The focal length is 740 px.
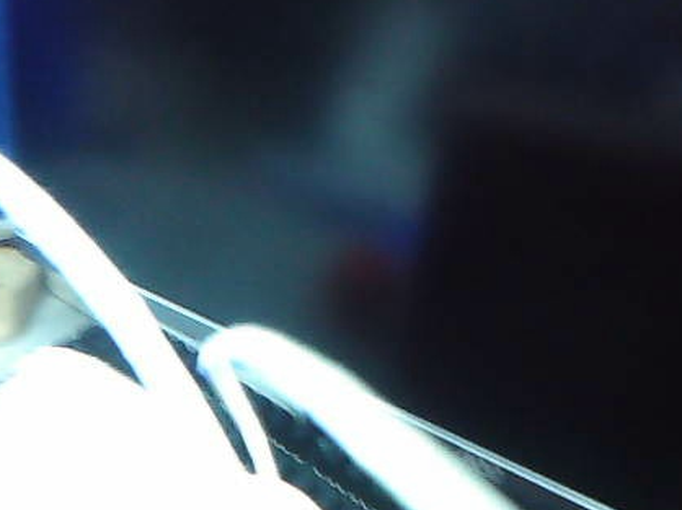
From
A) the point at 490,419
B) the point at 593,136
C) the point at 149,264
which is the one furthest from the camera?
the point at 149,264

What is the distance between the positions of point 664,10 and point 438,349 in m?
0.17

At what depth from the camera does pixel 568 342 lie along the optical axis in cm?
31.8

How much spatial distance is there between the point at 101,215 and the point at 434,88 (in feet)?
0.71

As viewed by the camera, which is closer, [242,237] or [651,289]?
[651,289]

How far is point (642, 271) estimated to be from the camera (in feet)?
0.95

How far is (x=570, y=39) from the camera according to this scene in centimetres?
27.1

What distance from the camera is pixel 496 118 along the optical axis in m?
0.29

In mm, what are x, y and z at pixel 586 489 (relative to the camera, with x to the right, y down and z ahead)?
(115, 110, 343)

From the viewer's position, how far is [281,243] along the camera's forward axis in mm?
370

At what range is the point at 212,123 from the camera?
361 millimetres

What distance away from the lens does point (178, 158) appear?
38.0 centimetres

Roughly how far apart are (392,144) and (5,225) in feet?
1.76

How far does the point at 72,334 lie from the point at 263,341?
27.1 centimetres

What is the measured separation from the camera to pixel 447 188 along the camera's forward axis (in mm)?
316

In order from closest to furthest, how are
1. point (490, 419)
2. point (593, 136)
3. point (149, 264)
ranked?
point (593, 136), point (490, 419), point (149, 264)

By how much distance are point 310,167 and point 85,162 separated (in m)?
0.14

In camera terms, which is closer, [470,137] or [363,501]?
[470,137]

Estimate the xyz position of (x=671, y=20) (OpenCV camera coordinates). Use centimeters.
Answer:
(11.1, -7.9, 25.4)

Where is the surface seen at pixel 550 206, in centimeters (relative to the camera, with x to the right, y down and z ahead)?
(8.4, -2.0, 29.8)

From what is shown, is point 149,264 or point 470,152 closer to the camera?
point 470,152

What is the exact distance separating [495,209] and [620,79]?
0.230 ft

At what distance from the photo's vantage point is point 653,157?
27.3 centimetres
